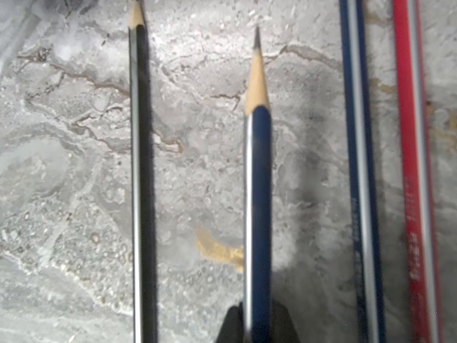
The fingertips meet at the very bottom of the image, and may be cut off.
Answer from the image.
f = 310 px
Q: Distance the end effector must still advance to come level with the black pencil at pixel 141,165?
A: 44 mm in the pointing direction.
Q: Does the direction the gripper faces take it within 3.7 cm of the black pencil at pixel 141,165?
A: No.
